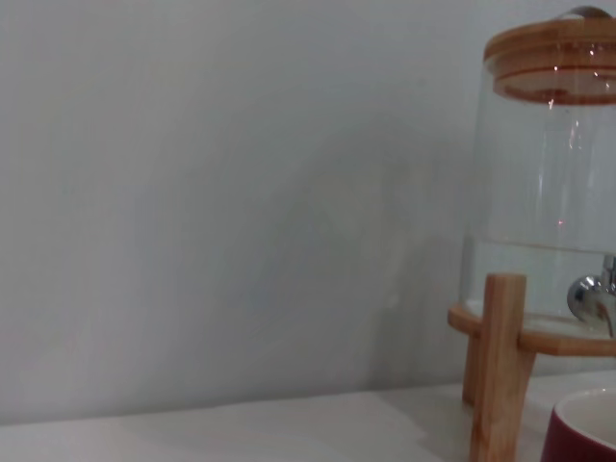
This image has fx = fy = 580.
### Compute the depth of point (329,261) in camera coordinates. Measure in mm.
544 mm

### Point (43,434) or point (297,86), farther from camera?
point (297,86)

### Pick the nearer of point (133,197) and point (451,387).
point (133,197)

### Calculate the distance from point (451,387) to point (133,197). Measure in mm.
367 mm

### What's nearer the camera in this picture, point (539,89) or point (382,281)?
point (539,89)

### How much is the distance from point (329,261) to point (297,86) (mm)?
161 mm

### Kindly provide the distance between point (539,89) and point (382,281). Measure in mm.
227 mm

